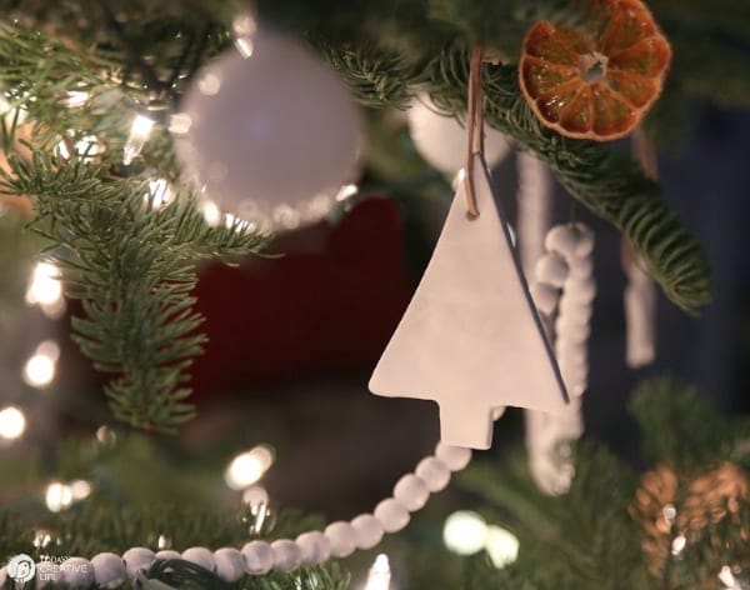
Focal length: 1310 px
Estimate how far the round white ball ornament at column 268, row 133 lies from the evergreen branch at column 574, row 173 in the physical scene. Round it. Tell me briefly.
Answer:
5 in
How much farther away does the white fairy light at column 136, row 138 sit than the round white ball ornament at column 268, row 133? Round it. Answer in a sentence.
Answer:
I'd say 3 in.
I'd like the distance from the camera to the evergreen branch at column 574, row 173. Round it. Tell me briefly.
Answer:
Estimated at 18 in.
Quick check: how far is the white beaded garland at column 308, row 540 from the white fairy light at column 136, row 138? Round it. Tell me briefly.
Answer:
About 7 in.
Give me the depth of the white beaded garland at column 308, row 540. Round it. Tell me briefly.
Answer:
Close to 20 in.
